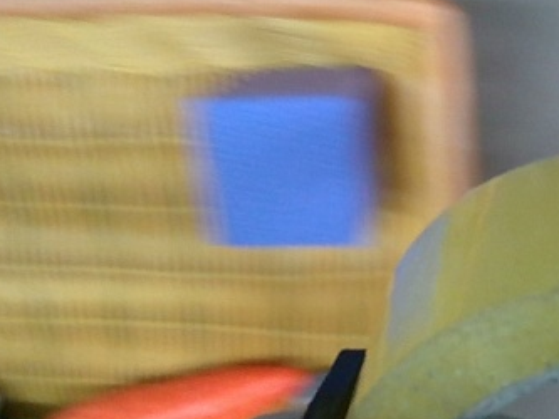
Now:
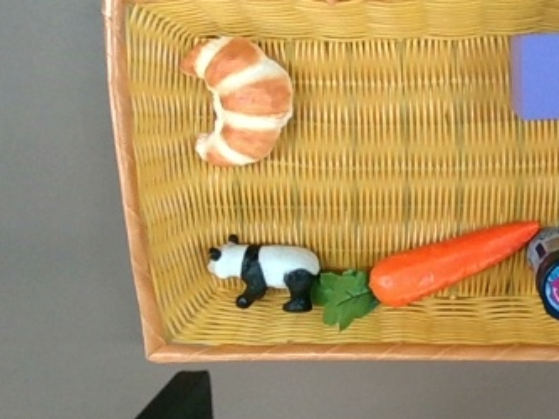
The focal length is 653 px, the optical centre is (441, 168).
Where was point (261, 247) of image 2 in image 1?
out of view
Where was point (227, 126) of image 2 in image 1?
out of view
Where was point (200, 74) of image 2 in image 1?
out of view
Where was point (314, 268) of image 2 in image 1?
out of view
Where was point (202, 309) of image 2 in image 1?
out of view
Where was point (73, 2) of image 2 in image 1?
out of view
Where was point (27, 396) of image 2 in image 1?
out of view
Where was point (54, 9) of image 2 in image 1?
out of view
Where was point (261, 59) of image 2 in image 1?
out of view
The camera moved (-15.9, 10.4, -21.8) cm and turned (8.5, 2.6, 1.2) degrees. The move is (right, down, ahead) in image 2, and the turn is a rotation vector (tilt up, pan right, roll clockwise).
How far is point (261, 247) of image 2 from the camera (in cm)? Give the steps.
Same point in image 1: out of view, so can't triangulate
Depth by eye ≈ 52.5 cm
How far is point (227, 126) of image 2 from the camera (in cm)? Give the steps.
Same point in image 1: out of view, so can't triangulate
Depth by eye ≈ 48.6 cm
